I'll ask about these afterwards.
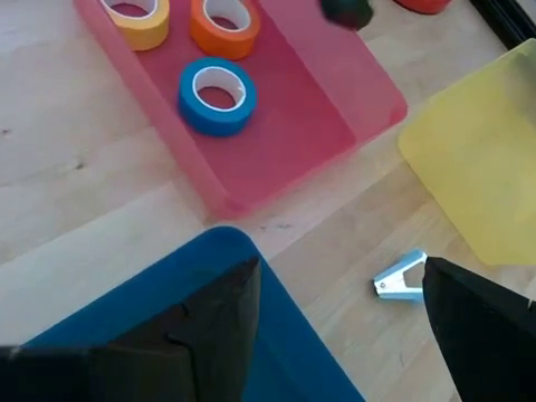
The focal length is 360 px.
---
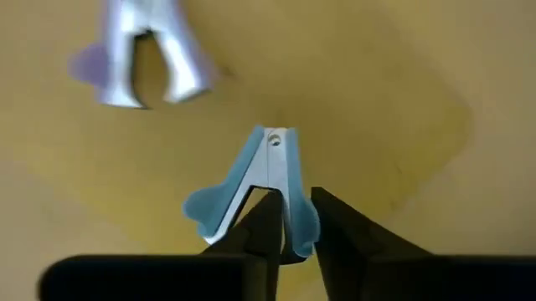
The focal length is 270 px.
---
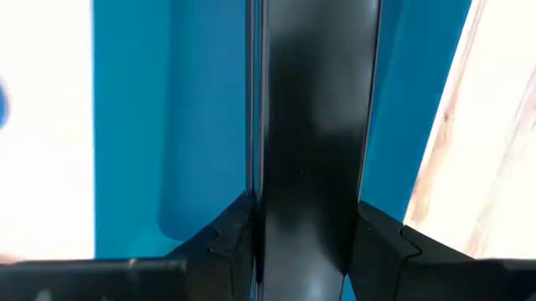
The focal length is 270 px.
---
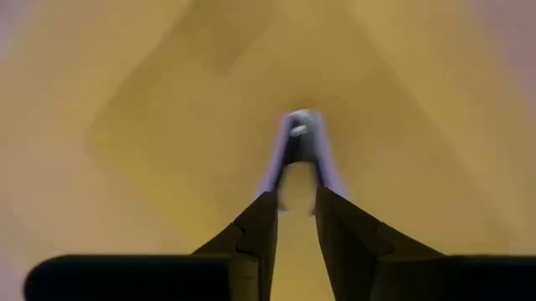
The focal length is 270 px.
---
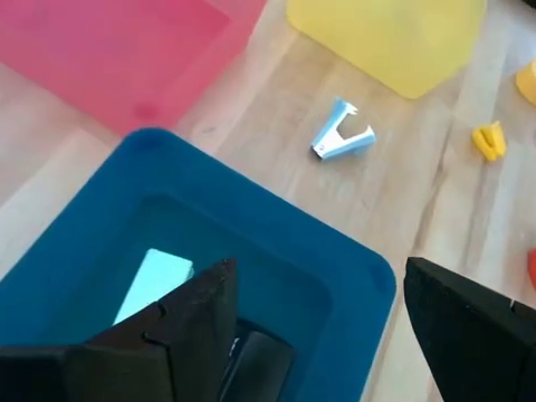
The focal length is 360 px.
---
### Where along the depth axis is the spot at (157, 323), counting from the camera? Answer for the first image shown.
6.8 cm

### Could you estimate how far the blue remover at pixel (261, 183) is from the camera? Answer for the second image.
10.8 cm

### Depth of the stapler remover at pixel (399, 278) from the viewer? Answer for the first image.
29.7 cm

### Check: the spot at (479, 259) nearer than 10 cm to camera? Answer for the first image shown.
No

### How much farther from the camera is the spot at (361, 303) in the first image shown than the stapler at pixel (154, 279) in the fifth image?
8.6 cm

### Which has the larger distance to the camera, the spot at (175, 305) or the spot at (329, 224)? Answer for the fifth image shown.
The spot at (329, 224)

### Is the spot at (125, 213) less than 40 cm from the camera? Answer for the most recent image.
Yes

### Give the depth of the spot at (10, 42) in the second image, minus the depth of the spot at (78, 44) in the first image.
-18.0 cm

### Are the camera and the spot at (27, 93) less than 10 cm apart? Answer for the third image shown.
No

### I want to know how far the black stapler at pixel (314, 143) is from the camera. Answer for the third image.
7.4 cm

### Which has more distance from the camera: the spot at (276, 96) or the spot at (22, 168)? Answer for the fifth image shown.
The spot at (276, 96)

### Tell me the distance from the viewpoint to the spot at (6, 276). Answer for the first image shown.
23.7 cm

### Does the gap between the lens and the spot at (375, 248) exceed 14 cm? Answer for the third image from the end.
No

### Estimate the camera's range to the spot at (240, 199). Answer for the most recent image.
23.8 cm

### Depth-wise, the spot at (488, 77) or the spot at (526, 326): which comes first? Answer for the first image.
The spot at (526, 326)

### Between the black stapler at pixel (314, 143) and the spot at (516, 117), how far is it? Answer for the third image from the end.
20.5 cm

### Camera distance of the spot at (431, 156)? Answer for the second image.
13.0 cm

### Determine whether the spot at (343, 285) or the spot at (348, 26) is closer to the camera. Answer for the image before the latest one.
The spot at (343, 285)

